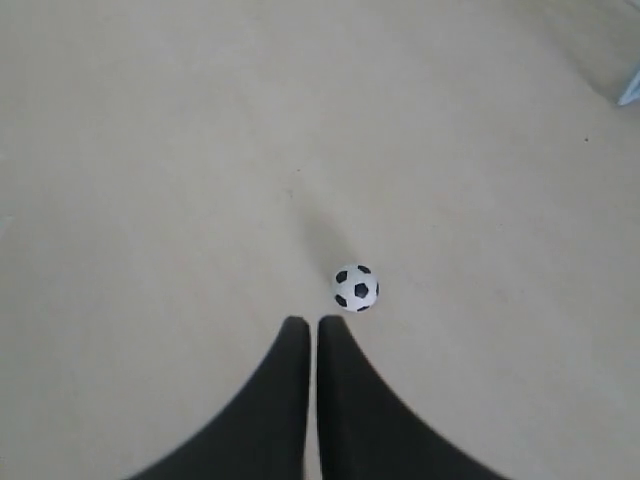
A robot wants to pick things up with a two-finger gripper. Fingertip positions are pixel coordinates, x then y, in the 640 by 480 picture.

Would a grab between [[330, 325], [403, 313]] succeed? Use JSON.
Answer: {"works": false, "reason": "slips"}

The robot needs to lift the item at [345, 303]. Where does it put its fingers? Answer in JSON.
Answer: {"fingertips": [[320, 300], [392, 288]]}

